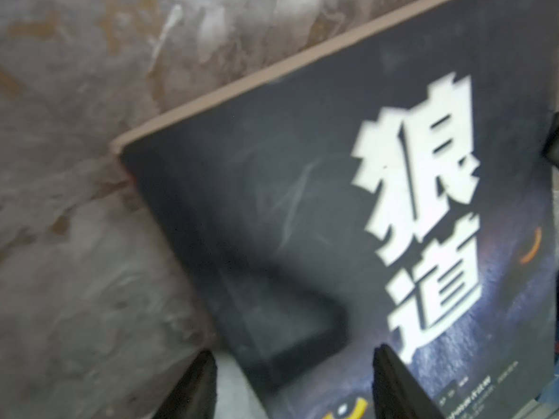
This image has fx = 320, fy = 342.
In 3D, how far are the fingertips from the dark portrait book at (346, 190)? [inches] Tell me briefly.
Answer:
The dark portrait book at (346, 190) is 2.0 inches away.
